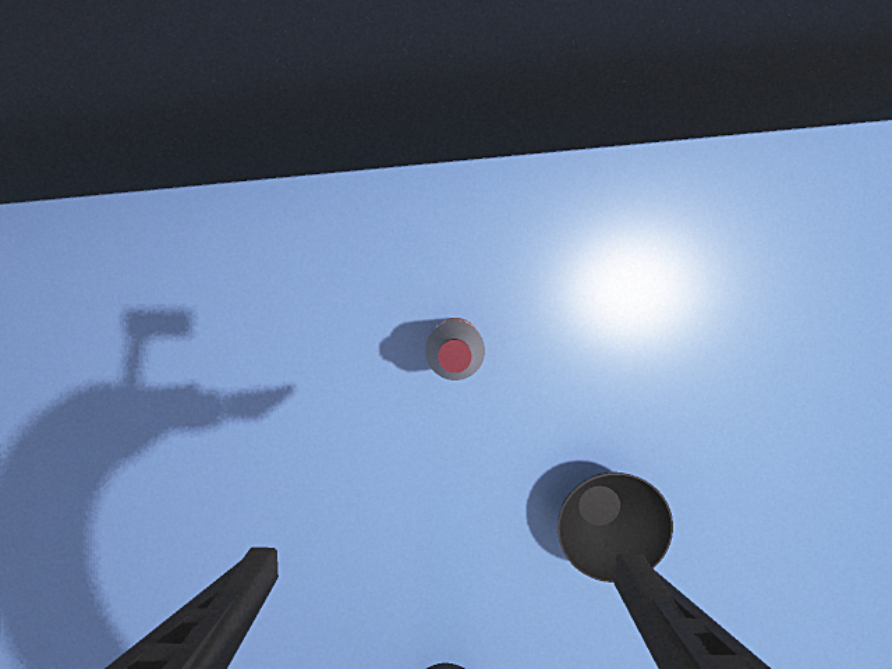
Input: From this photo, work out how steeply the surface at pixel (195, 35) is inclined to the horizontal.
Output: roughly 90°
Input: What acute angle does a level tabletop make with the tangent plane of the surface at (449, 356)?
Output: roughly 0°
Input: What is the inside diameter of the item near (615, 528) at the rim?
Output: roughly 124 millimeters
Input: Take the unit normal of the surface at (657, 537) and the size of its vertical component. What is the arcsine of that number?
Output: roughly 28°
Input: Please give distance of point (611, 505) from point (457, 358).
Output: roughly 311 millimeters
